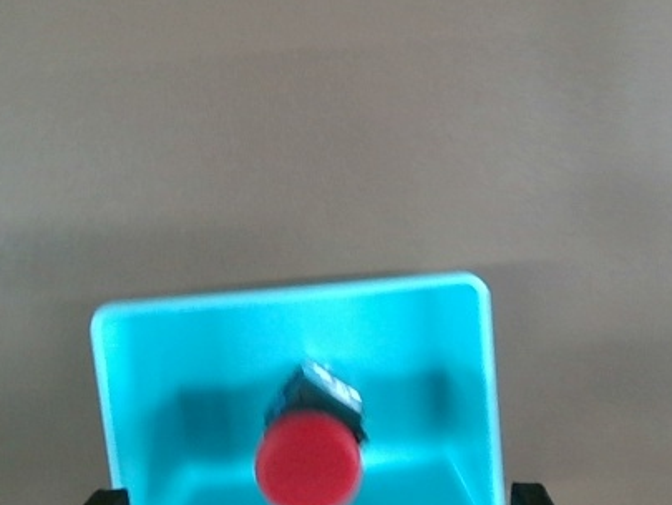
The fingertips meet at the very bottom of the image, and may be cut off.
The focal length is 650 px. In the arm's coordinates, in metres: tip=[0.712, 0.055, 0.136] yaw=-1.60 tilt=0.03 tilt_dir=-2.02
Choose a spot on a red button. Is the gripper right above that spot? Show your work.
Red button: at (309, 460)
Spot straight below the gripper: (336, 356)
Offset right in the picture ≈ -0.009 m
Offset up in the picture ≈ -0.018 m
Picture right, in the arm's axes = (cos(yaw), sin(yaw)) = (cos(-1.60), sin(-1.60)) = (-0.029, -1.000)
Picture up, in the arm's axes = (-sin(yaw), cos(yaw)) = (1.000, -0.029)
Move = offset right × picture right + offset up × picture up = -0.009 × (-0.029, -1.000) + (-0.018) × (1.000, -0.029) = (-0.018, 0.010) m
Target = tip + move = (0.712, 0.055) + (-0.018, 0.010) = (0.694, 0.065) m
Length of the move = √((-0.018)² + 0.010²) = 0.021 m
Lined up (within 0.02 m)? 0.021 ≥ 0.02, so no
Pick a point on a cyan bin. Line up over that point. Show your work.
Cyan bin: at (128, 399)
Spot straight below the gripper: (336, 356)
Offset right in the picture ≈ -0.082 m
Offset up in the picture ≈ 0.000 m
Picture right, in the arm's axes = (cos(yaw), sin(yaw)) = (cos(-1.60), sin(-1.60)) = (-0.029, -1.000)
Picture up, in the arm's axes = (-sin(yaw), cos(yaw)) = (1.000, -0.029)
Move = offset right × picture right + offset up × picture up = -0.082 × (-0.029, -1.000) + 0.000 × (1.000, -0.029) = (0.002, 0.082) m
Target = tip + move = (0.712, 0.055) + (0.002, 0.082) = (0.714, 0.137) m
Length of the move = √(0.002² + 0.082²) = 0.082 m
Lined up to begin with (within 0.02 m)? 0.082 ≥ 0.02, so no
